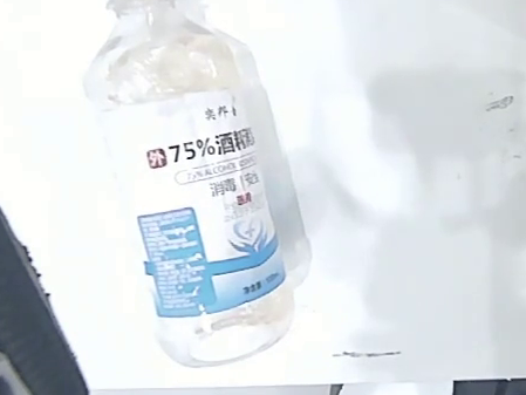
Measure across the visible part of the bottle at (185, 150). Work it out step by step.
Real size ~ 6.1 cm
Endpoints: (114, 171), (254, 130)
Size in pixels = sqrt((254 - 114)**2 + (171 - 130)**2) = 146 px
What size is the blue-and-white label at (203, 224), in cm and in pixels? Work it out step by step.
Real size ~ 8.8 cm
Endpoints: (172, 100), (225, 310)
Size in pixels = sqrt((225 - 172)**2 + (310 - 100)**2) = 217 px
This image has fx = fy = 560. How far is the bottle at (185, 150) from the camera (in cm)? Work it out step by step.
Depth = focal length * real size / size in pixels = 560 * 6.1 / 146 = 23.4 cm
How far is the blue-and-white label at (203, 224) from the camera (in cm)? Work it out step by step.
Depth = focal length * real size / size in pixels = 560 * 8.8 / 217 = 22.7 cm
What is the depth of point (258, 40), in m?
0.271
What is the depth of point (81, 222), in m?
0.302
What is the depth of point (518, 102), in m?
0.270
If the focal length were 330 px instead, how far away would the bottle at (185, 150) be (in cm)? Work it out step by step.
Depth = focal length * real size / size in pixels = 330 * 6.1 / 146 = 13.8 cm
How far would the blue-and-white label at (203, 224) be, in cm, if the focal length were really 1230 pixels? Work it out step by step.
Depth = focal length * real size / size in pixels = 1230 * 8.8 / 217 = 49.9 cm
